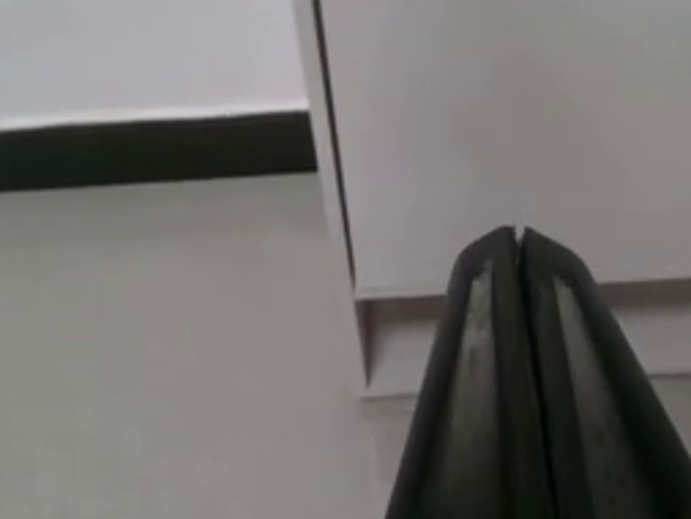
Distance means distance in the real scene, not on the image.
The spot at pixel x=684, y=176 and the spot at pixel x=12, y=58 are 51cm apart.
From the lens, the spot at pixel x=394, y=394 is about 65cm away.
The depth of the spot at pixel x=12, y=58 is 71cm.
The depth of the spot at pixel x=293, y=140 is 76cm.
